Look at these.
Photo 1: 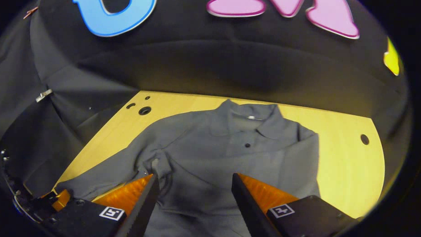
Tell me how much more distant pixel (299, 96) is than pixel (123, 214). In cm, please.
36.2
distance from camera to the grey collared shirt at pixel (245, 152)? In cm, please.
35.4
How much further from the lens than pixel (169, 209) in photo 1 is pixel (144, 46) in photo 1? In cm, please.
11.7
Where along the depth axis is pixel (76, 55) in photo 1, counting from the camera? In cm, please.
39.2
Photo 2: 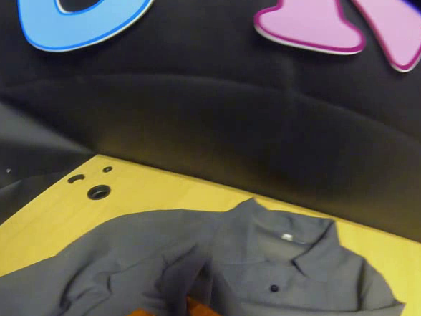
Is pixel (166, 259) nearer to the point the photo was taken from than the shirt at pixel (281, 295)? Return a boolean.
False
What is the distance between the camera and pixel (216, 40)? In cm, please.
25.9
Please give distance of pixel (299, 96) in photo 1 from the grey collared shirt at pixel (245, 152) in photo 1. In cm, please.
28.5
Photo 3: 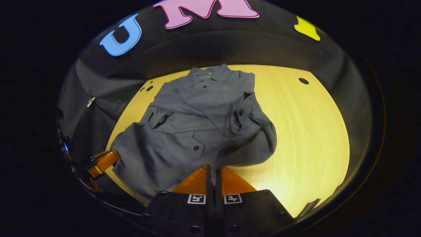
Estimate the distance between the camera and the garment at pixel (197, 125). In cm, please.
29.6
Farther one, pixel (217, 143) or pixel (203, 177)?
pixel (217, 143)
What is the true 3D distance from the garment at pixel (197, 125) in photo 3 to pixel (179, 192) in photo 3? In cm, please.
23.1
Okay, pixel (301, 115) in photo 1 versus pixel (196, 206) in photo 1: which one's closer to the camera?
pixel (196, 206) in photo 1
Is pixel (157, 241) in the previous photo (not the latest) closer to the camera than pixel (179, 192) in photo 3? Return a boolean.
False
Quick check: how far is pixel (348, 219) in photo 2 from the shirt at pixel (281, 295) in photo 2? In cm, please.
24.8
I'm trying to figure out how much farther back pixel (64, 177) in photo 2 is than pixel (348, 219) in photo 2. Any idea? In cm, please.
12.4
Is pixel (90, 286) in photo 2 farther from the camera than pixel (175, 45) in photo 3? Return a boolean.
False
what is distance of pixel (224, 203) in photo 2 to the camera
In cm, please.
44.5
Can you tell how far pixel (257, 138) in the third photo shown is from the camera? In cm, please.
22.8
